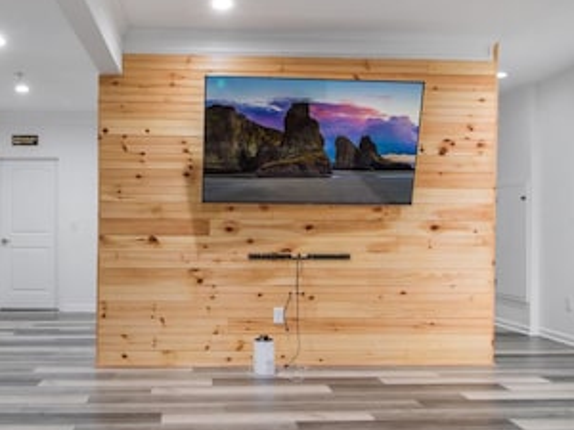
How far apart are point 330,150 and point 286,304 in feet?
4.24

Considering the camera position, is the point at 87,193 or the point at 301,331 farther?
the point at 87,193

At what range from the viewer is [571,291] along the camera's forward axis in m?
6.28

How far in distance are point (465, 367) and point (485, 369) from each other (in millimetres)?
142

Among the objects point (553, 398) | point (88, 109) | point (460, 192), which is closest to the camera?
point (553, 398)

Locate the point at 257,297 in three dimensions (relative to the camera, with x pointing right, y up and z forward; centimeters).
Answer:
(-26, -68, 491)

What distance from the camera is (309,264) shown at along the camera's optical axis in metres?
4.98

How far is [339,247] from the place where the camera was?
503 centimetres

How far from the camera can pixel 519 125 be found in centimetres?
708

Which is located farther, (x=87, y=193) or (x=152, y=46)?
(x=87, y=193)

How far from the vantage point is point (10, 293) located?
25.8 feet

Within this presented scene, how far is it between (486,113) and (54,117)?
553 centimetres

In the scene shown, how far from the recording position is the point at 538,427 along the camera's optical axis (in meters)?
3.57

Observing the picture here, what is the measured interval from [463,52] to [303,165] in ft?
5.50

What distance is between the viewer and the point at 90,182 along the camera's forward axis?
802 cm

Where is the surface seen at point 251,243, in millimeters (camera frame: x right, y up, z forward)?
(-306, -239, 4909)

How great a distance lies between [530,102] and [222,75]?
3785 millimetres

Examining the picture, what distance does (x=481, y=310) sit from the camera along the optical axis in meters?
5.22

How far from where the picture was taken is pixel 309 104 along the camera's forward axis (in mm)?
4764

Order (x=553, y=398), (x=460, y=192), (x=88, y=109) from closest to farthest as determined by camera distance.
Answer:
(x=553, y=398) → (x=460, y=192) → (x=88, y=109)

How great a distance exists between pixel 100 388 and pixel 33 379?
1.98ft

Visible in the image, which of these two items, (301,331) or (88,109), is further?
(88,109)

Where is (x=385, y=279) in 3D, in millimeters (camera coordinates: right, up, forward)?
(787, -544, 5093)
